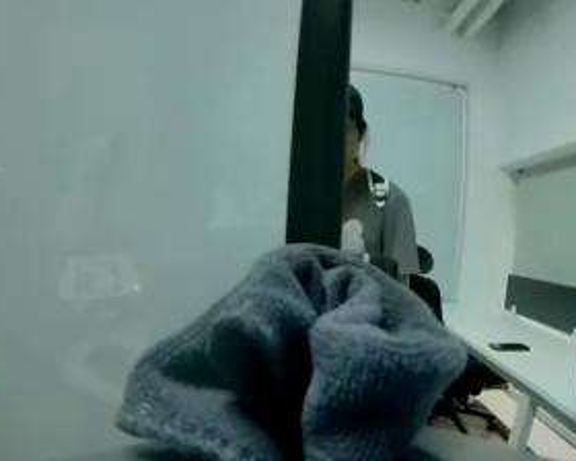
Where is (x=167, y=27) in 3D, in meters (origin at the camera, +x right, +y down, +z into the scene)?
(-0.053, -0.090, 0.122)

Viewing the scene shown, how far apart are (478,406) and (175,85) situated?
90.52 inches

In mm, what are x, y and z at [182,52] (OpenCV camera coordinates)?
(-46, -76, 123)

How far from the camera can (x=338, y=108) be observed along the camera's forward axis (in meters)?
0.115

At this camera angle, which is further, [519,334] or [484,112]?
[484,112]

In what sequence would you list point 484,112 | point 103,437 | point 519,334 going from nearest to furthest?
point 103,437, point 519,334, point 484,112

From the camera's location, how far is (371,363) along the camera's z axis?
2.46 inches

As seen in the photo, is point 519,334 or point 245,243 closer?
point 245,243

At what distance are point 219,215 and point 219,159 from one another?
0.022m

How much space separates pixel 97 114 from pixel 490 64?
269.4 centimetres

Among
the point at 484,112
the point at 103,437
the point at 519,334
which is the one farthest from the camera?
the point at 484,112

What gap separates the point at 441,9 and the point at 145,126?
2.769 metres

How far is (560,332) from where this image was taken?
3.742 ft

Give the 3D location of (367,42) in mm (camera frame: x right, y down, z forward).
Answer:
(547, -1368, 2041)

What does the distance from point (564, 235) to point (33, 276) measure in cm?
214.0

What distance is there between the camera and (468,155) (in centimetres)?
195.1

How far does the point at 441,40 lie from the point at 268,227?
260.0cm

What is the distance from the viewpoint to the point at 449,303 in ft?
6.288

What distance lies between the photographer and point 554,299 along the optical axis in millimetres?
1219

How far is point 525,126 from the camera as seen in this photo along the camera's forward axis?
1.683 meters

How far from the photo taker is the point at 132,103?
123 mm

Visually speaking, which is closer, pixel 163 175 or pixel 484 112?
pixel 163 175

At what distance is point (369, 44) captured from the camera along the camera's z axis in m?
2.039
